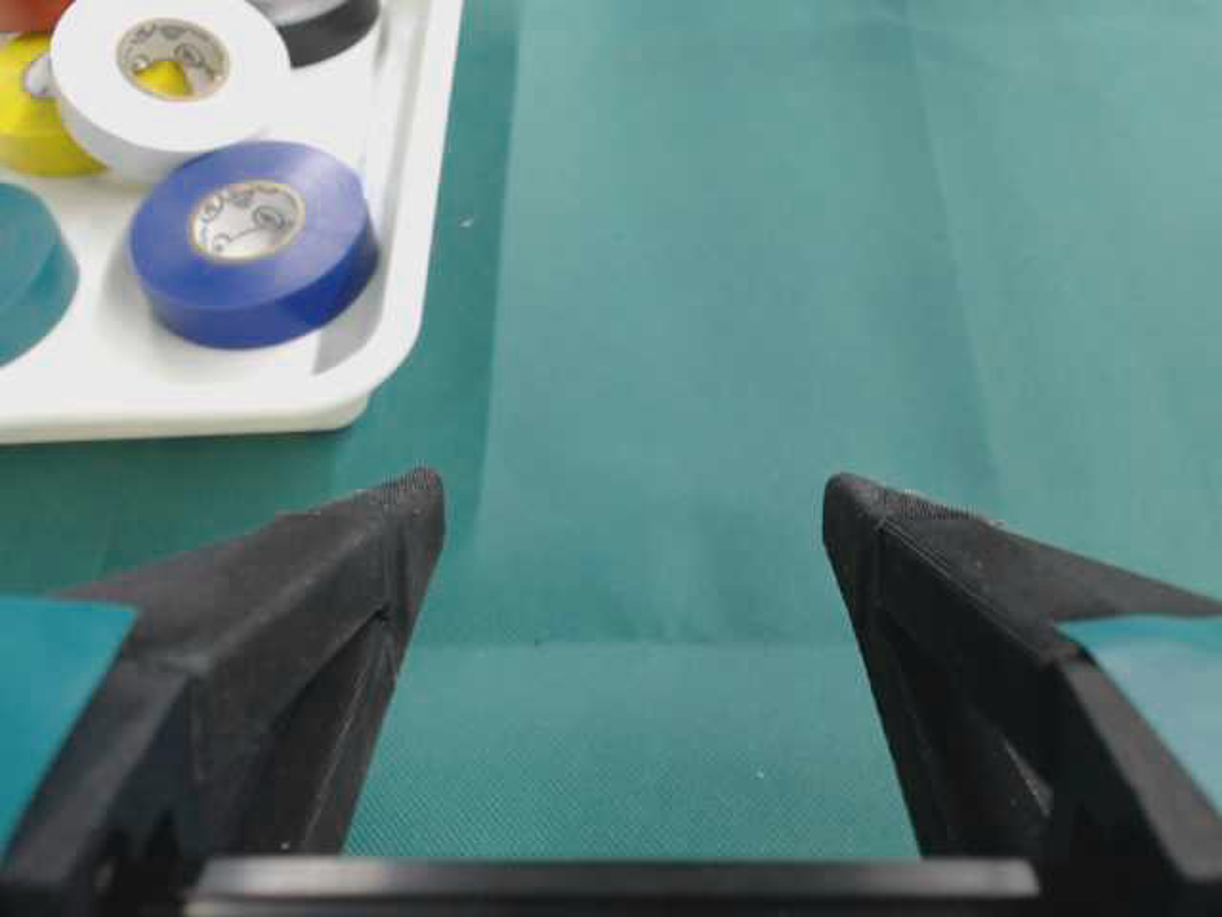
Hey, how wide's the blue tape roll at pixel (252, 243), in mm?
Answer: 71 millimeters
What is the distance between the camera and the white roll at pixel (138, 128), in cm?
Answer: 39.2 centimeters
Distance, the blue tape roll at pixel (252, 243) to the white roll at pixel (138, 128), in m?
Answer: 0.050 meters
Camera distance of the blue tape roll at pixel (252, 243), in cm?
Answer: 40.3 centimeters
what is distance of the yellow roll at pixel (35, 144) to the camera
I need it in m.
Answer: 0.418 meters
